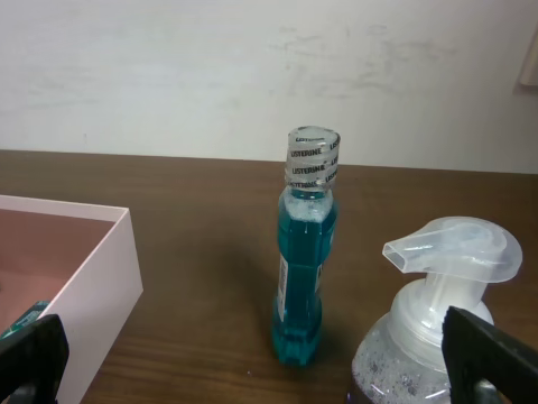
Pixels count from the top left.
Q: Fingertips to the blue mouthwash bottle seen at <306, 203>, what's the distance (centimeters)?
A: 13.2
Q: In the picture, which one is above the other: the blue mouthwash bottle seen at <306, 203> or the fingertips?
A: the blue mouthwash bottle seen at <306, 203>
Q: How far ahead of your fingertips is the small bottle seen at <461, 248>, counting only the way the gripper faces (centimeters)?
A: 4.7
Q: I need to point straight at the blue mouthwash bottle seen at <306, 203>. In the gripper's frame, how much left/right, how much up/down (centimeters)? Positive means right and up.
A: 3.9, -2.0
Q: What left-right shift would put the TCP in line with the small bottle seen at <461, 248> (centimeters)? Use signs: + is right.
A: 8.5
